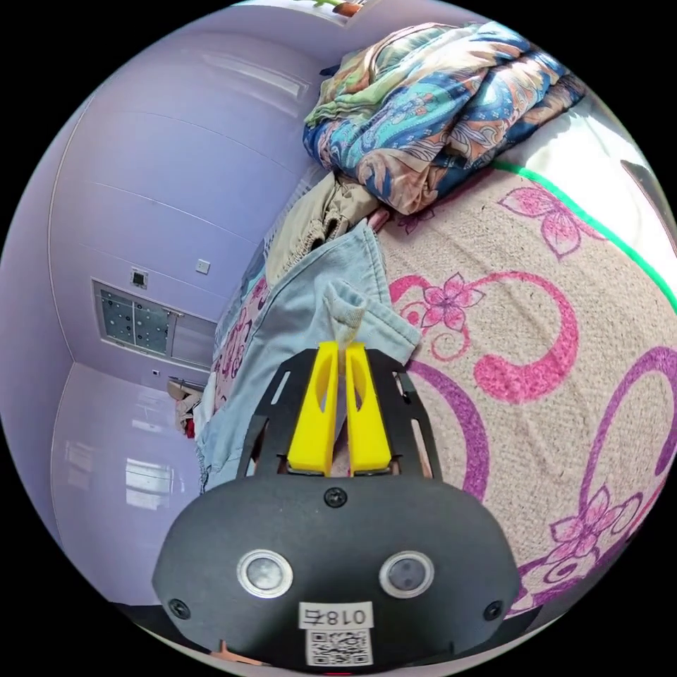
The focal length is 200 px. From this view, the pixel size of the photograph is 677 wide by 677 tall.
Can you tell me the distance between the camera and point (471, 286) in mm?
177

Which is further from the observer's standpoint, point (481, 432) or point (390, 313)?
point (390, 313)

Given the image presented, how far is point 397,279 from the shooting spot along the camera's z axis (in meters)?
0.257

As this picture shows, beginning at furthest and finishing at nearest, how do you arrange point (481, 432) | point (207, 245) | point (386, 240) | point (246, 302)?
point (207, 245)
point (246, 302)
point (386, 240)
point (481, 432)

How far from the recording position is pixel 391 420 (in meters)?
0.073

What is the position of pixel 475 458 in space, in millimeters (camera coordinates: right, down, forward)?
(115, 96, 130)

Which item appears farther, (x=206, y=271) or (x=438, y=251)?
(x=206, y=271)

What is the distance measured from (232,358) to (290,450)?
922mm

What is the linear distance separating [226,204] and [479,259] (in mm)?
1533

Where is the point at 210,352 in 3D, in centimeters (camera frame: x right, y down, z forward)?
(-152.9, 9.0, 205.2)

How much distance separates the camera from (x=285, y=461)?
0.061 meters

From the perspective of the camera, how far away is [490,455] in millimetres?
121

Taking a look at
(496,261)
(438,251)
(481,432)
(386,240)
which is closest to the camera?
(481,432)

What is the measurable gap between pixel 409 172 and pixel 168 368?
2967 mm

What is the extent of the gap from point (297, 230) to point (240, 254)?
1.248 meters

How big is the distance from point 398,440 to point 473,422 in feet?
0.421

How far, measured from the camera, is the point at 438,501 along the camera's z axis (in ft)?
0.135

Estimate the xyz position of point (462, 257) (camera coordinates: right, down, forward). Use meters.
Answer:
(0.139, -0.099, 0.190)

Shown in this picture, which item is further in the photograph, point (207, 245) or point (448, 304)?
point (207, 245)

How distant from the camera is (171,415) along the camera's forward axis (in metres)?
2.212

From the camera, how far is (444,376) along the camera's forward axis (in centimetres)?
17.8

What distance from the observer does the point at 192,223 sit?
40.60 inches

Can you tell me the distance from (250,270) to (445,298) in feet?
4.254
